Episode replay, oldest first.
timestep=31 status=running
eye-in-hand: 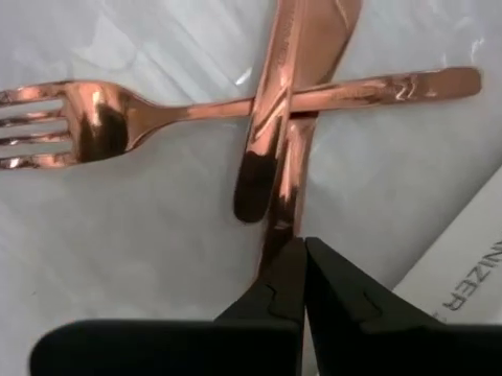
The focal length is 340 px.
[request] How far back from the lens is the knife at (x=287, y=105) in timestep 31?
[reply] Approx. 11.6 centimetres
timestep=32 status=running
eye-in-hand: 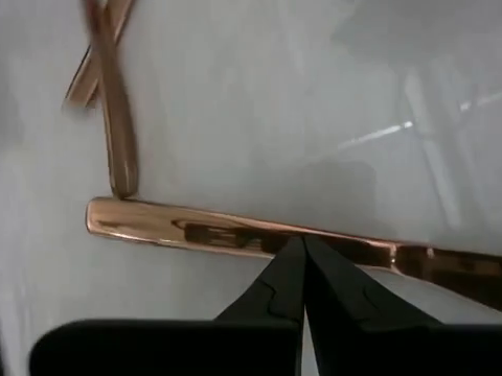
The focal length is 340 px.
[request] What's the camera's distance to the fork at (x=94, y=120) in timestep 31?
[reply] Approx. 10.9 centimetres
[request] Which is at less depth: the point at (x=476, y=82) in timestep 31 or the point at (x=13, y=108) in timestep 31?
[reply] The point at (x=13, y=108) in timestep 31
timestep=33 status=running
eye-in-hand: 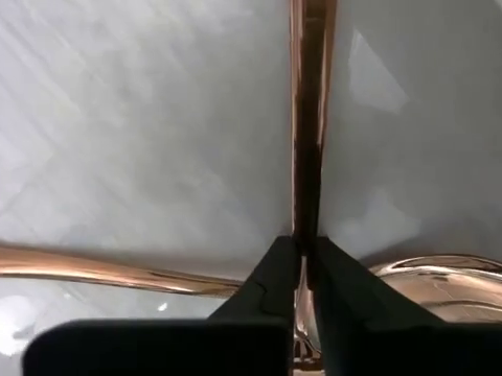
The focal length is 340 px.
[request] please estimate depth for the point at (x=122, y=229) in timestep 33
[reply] Approx. 11.0 centimetres
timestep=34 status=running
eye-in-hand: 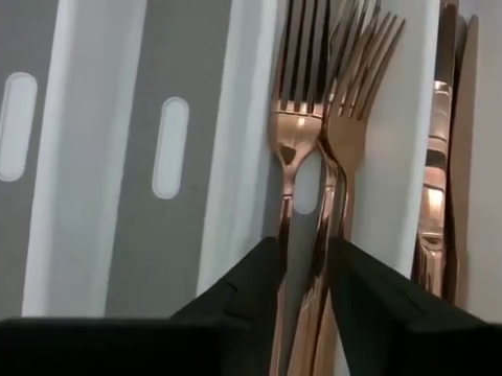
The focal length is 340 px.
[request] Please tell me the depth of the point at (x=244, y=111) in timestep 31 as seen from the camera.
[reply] Approx. 11.7 centimetres
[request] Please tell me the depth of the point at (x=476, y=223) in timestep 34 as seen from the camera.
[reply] Approx. 13.2 centimetres
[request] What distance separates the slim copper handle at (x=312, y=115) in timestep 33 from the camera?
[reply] Approx. 8.9 centimetres
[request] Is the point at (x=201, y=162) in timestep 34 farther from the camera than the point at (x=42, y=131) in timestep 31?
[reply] Yep
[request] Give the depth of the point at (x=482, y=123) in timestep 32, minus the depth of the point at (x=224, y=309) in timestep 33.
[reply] 3.6 centimetres
